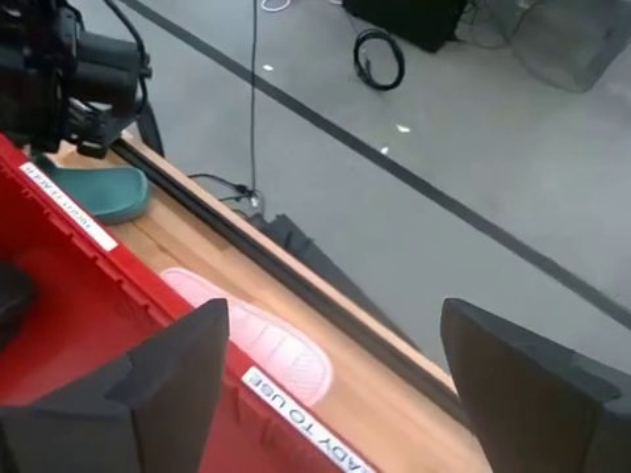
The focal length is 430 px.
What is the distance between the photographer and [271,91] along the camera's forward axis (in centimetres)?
197.6

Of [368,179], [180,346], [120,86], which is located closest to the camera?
[180,346]

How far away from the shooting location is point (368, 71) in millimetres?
2067

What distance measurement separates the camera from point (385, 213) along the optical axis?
1.70 m

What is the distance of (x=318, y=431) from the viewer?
29.4 cm

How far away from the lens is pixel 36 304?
49.4cm

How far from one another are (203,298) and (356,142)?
58.99 inches

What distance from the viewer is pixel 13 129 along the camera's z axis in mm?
430

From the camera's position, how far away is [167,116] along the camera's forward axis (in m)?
1.84

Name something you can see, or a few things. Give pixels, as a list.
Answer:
- pink slide [254,347]

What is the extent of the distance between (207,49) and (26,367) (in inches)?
76.68

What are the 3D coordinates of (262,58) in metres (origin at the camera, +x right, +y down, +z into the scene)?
(-0.264, -0.878, 2.093)

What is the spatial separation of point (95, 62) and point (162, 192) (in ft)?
0.76

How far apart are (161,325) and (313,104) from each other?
5.814ft

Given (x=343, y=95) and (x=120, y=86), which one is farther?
(x=343, y=95)

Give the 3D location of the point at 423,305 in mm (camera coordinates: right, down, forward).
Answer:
(381, 244, 1515)

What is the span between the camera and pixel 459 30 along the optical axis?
2342 millimetres

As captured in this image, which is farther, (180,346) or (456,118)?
(456,118)
